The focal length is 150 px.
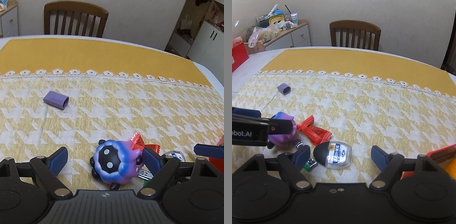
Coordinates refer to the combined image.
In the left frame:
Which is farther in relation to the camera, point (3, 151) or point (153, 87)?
point (153, 87)

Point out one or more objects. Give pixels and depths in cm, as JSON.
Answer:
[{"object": "wooden chair", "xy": [76, 6], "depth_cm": 75.0}, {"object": "small purple cap", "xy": [56, 99], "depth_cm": 21.1}]

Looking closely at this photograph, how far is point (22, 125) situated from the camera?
18.2 cm

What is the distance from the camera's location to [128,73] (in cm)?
32.6

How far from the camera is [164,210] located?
45 millimetres

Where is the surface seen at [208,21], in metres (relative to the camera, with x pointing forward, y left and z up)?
(1.686, -1.617, 1.494)

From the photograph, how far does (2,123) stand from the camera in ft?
0.567

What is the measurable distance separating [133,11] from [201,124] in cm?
101.7

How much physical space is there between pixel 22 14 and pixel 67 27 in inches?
14.35

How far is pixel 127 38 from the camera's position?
3.611 ft

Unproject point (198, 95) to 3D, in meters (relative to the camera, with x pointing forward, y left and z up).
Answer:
(0.358, -0.243, 0.048)

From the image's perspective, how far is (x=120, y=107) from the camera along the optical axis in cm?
25.2

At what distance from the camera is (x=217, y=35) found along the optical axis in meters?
1.582

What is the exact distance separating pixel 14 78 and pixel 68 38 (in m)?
0.220

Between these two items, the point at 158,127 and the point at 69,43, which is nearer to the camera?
the point at 158,127

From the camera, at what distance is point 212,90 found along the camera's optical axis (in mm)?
412

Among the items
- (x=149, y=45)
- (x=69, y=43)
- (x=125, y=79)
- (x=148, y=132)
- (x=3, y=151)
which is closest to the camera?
(x=3, y=151)

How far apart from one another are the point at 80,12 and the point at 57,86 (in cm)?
82.1
